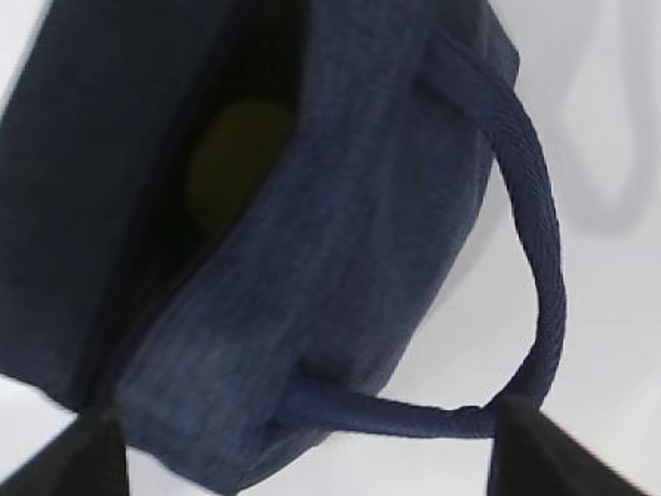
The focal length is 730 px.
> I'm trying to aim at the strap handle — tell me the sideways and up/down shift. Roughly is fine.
Go 5 centimetres to the right and 4 centimetres up.
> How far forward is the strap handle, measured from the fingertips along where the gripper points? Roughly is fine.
Approximately 13 centimetres.
